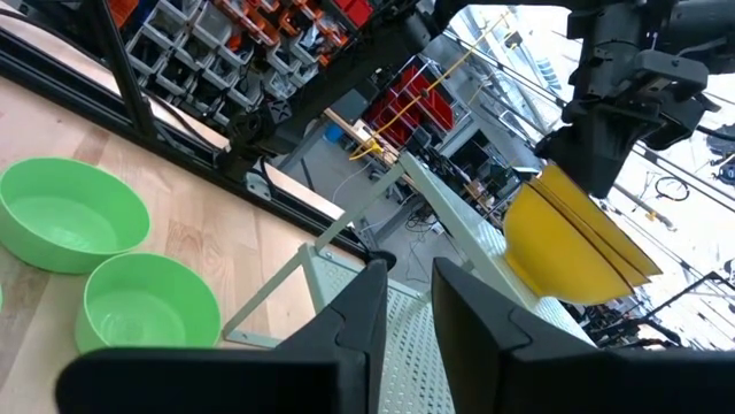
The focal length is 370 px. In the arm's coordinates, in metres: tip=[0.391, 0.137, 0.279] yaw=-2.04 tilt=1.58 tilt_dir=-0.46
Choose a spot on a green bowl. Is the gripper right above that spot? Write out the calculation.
Green bowl: at (75, 220)
Going straight down, the gripper lands: below the picture
Gap right in the picture ≈ -0.177 m
Gap up in the picture ≈ 0.249 m
Picture right, in the arm's axes = (cos(yaw), sin(yaw)) = (cos(-2.04), sin(-2.04)) = (-0.452, -0.892)
Picture up, in the arm's axes = (-sin(yaw), cos(yaw)) = (0.892, -0.452)
Move = gap right * picture right + gap up * picture up = -0.177 * (-0.452, -0.892) + 0.249 * (0.892, -0.452) = (0.302, 0.045) m
Goal = tip + move = (0.391, 0.137) + (0.302, 0.045) = (0.693, 0.182) m
Distance to move = sqrt(0.302^2 + 0.045^2) = 0.305 m
Lined up (within 0.02 m)? 0.305 >= 0.02, so no
